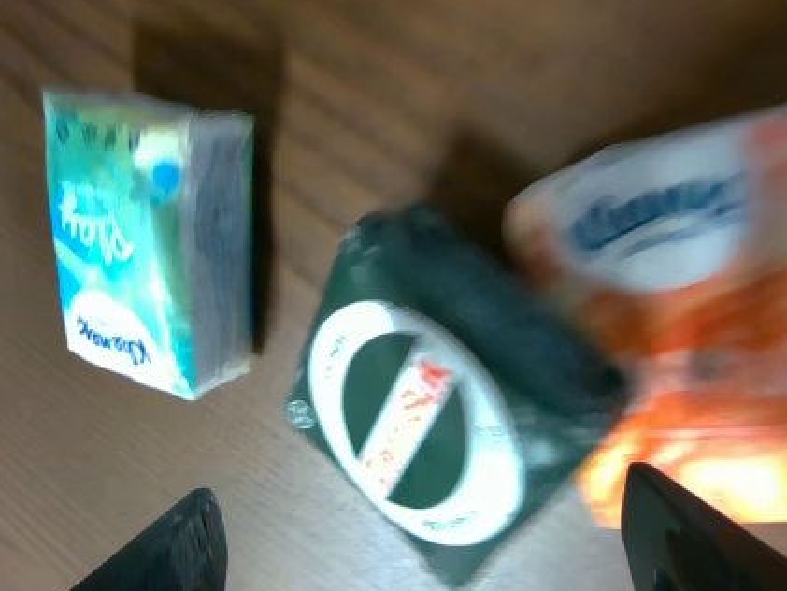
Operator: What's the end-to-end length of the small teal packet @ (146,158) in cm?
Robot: 7.4cm
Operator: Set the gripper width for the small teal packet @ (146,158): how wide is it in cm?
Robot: 5.1cm
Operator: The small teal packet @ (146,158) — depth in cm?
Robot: 14.1cm
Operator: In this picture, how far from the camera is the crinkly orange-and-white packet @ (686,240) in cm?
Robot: 10.4cm
